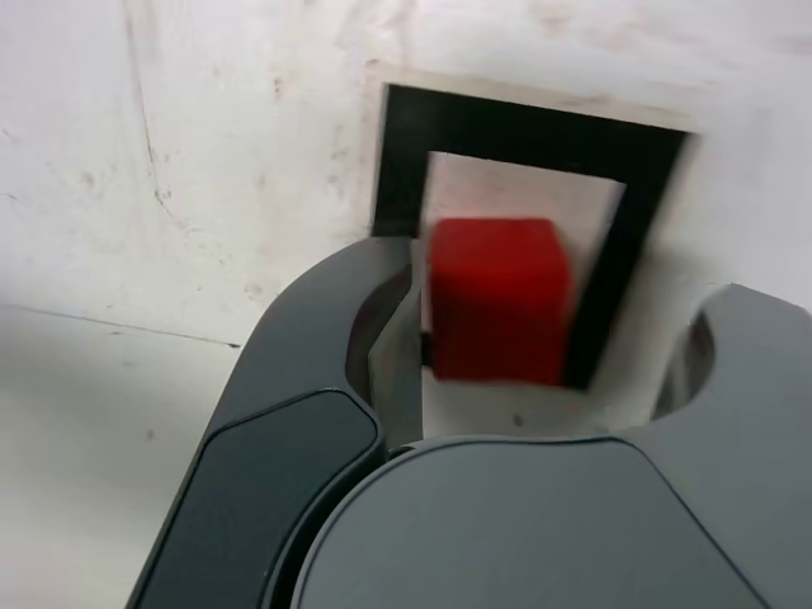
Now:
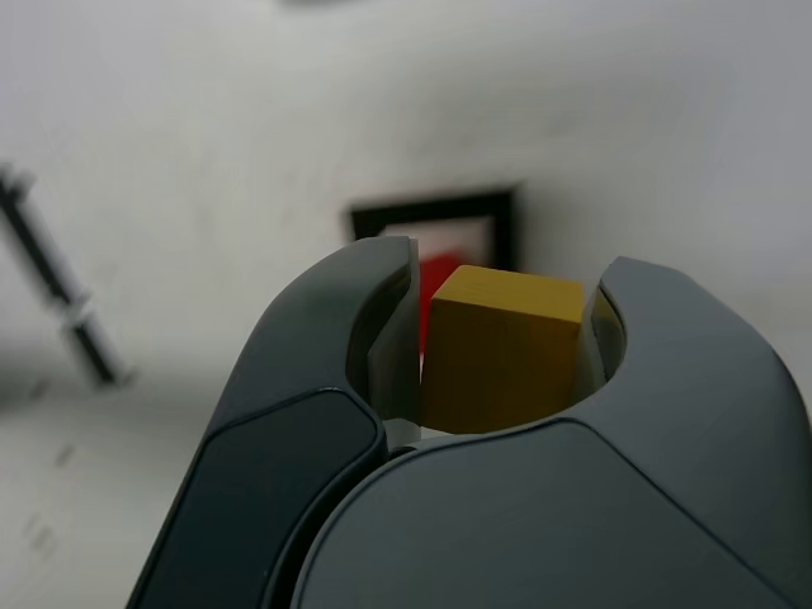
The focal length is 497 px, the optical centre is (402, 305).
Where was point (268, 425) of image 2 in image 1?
on the gripper
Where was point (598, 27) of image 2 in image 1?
out of view
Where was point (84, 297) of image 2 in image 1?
out of view
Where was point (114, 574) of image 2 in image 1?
out of view
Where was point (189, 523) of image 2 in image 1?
on the gripper
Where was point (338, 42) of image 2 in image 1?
out of view
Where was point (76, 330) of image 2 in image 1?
out of view
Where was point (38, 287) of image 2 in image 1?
out of view
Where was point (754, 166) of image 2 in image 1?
out of view
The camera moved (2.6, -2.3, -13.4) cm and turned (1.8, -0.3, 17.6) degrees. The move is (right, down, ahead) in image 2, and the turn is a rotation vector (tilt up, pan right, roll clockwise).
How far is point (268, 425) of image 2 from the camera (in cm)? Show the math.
Match in image 1: it moves with the camera, so can't triangulate
Depth by eye ≈ 7.2 cm
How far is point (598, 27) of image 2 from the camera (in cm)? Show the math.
Match in image 1: out of view, so can't triangulate
Depth by eye ≈ 23.7 cm
